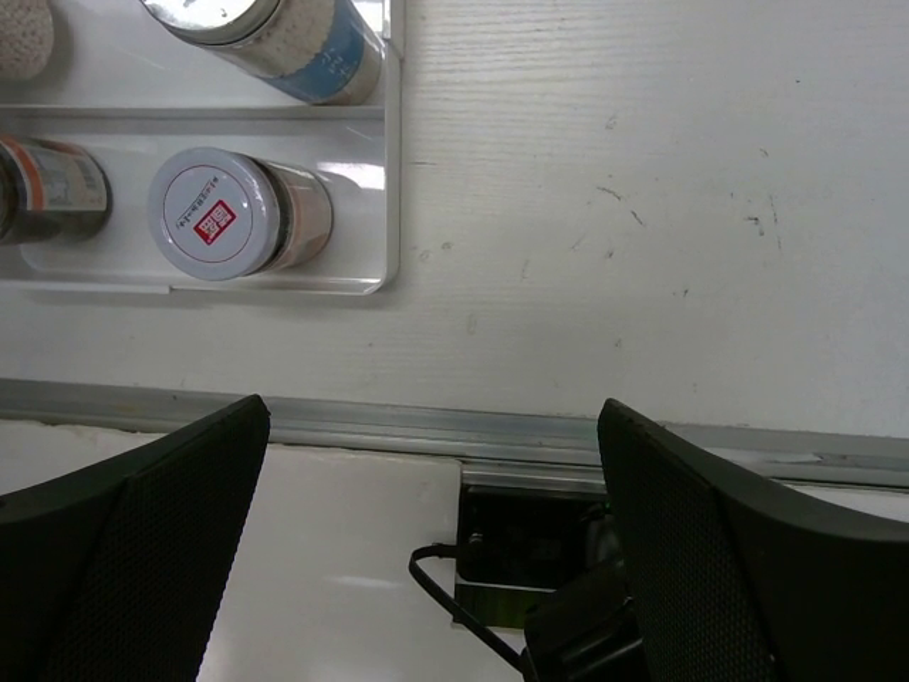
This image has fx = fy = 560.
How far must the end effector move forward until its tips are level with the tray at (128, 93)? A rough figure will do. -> That'd be 26 centimeters.
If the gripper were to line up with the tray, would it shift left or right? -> Left, no doubt.
